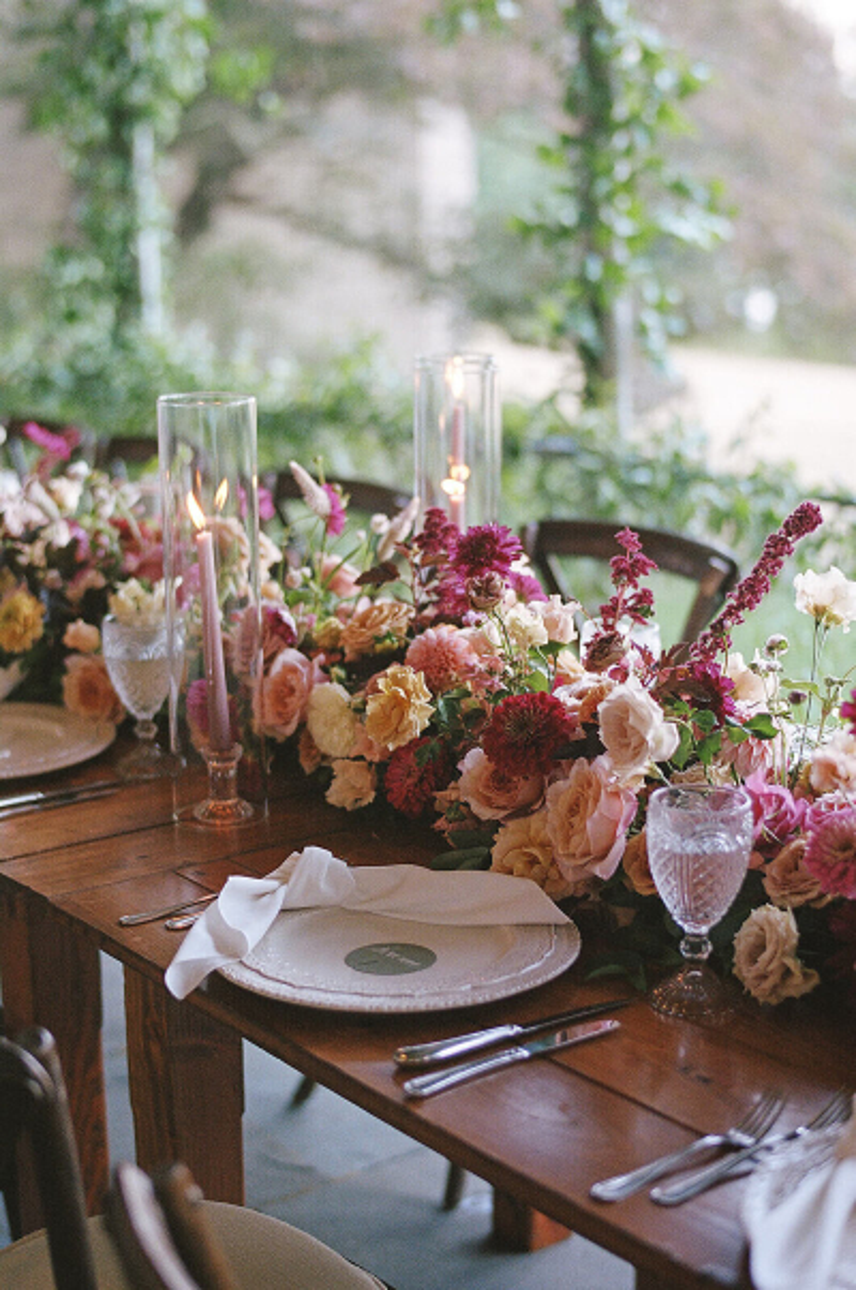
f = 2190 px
Q1. How far from the glass cylinder candle holder @ x=210, y=600 is the white dinner plate @ x=401, y=961? Report lengths in metres. A rough figure will do. Leave out the unit.
A1. 0.4

Q2. Compute the depth of the glass cylinder candle holder @ x=210, y=600 in camera coordinates. Report lengths in metres. A rough figure will do. Leave out the unit.
A2. 2.0

Q3. How much distance lies between the folded napkin @ x=347, y=891 and the silver fork @ x=688, y=1154, point to point? Report lengths in metres. A rough figure will do. Leave out the unit.
A3. 0.4

Q4. what's the gap in depth from the silver fork @ x=688, y=1154 to the point at x=200, y=538
Report lengths in metres. A rough figure will do. Leave out the unit.
A4. 0.5

Q5. Between the clear crystal goblet @ x=698, y=884 and the silver knife @ x=495, y=1036, how far is it? Report lengths in metres. A rough figure will do. Leave out the unit.
A5. 0.2

Q6. If I'm looking through this camera, how far away is the point at x=420, y=668? Report lengths in metres. A rough figure will do. Leave out the unit.
A6. 2.0

Q7. Tell me if the clear crystal goblet @ x=698, y=884 is nearer to the camera than 0.7 m. Yes or no?
A7. No

Q8. the camera and the silver knife @ x=495, y=1036 more than 4 m apart? Yes or no?
A8. No

